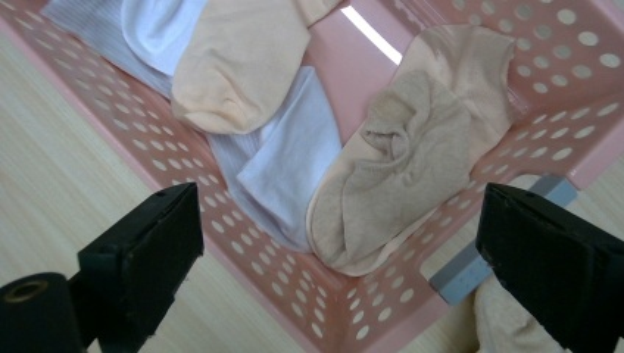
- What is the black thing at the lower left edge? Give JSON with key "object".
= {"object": "gripper finger"}
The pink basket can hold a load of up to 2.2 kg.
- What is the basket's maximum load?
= 2.2 kg
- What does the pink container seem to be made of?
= Plastic
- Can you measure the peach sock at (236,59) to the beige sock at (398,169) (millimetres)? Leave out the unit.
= 127
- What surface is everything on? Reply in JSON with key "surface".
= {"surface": "light wood-look surface"}
